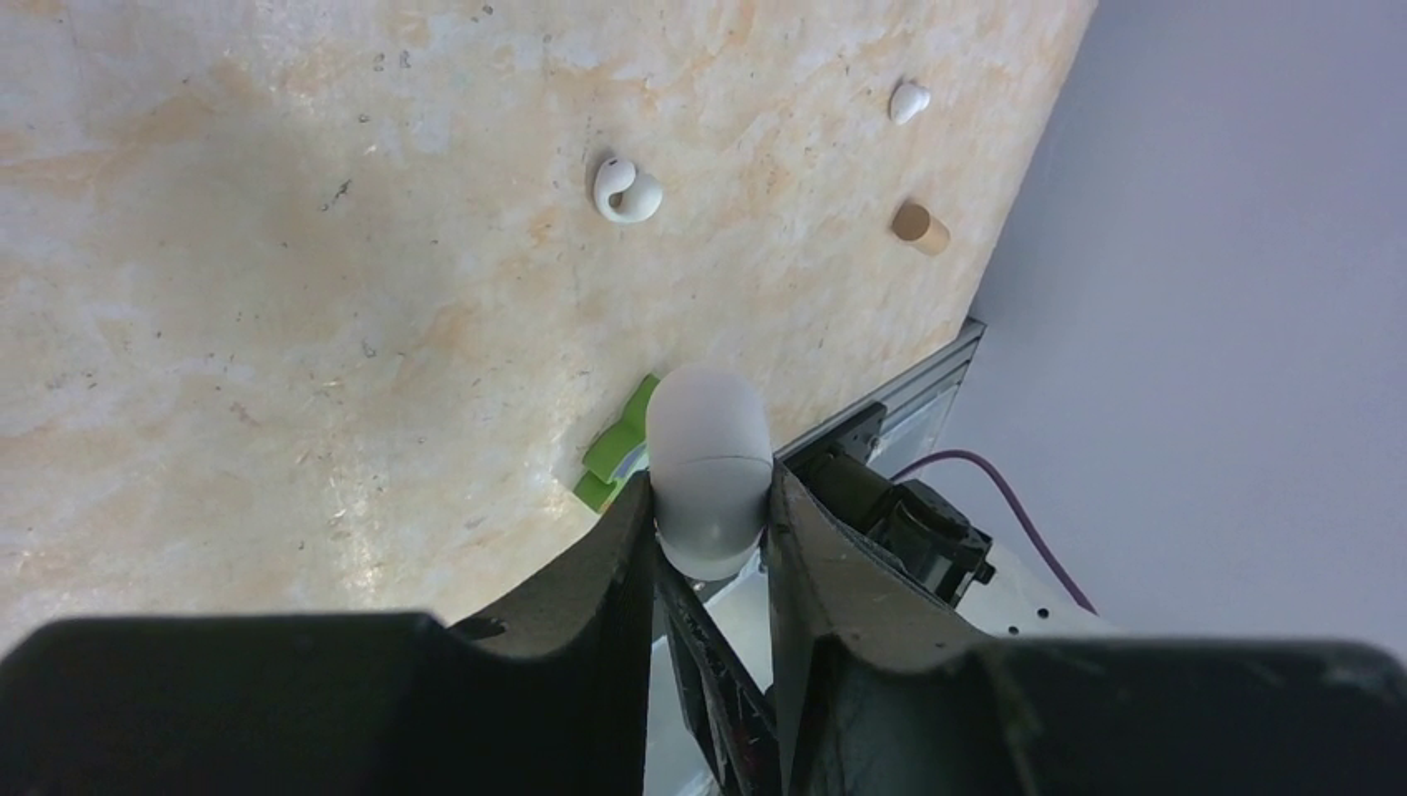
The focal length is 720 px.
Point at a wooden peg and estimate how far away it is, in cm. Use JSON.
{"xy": [918, 228], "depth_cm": 46.5}
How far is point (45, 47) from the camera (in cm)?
13.9
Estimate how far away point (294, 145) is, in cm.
18.0
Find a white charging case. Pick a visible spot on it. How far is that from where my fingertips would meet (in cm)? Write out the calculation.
Where the fingertips would meet: at (715, 491), depth ≈ 14.9 cm
White charging case: at (707, 448), depth ≈ 13.3 cm
Ahead = object depth - fingertip depth = 13.3 - 14.9 = -1.6 cm
Right of the fingertips ≈ -0.1 cm
Down from the fingertips ≈ -1.0 cm
Distance = sqrt(ahead^2 + right^2 + down^2) = sqrt((-1.6)^2 + (-0.1)^2 + (-1.0)^2) = 1.9 cm
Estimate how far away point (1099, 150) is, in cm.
63.3
